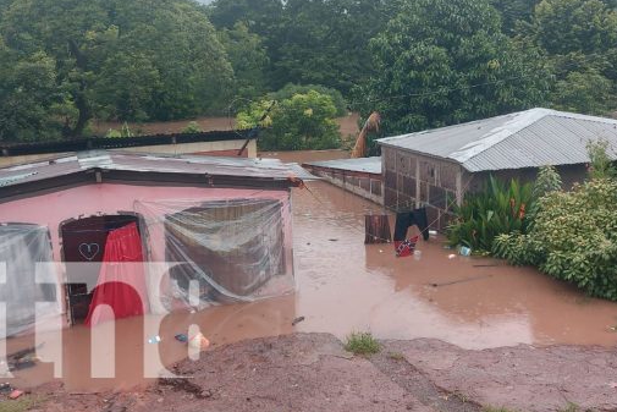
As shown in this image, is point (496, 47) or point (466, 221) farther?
point (496, 47)

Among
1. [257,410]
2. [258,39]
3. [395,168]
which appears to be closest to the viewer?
[257,410]

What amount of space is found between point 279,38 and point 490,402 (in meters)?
37.6

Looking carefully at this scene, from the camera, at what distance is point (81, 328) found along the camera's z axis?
463 inches

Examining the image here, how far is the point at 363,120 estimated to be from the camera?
96.1 ft

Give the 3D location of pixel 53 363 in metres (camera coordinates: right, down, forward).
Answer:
(-3.86, 2.38, 10.54)

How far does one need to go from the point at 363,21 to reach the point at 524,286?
3079cm

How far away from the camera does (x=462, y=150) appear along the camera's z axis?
1728 cm

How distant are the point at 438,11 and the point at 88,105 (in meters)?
14.7

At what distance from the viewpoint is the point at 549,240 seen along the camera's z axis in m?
14.1

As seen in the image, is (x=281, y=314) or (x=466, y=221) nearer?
(x=281, y=314)

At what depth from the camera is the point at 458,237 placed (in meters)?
16.5

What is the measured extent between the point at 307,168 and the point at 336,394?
18106 mm

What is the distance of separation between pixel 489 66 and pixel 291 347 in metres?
18.4

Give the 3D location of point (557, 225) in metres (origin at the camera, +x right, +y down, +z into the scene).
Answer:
(4.79, 0.38, 14.08)

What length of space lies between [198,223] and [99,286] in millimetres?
1994

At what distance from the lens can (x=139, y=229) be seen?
12021 mm

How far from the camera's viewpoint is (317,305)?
1322cm

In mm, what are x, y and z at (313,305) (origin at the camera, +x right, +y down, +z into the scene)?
(89, 1832, 13204)

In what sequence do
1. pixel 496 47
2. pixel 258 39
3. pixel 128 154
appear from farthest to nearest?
1. pixel 258 39
2. pixel 496 47
3. pixel 128 154

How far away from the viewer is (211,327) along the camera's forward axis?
39.3 ft

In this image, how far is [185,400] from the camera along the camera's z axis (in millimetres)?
9215

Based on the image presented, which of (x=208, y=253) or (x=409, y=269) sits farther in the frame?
(x=409, y=269)
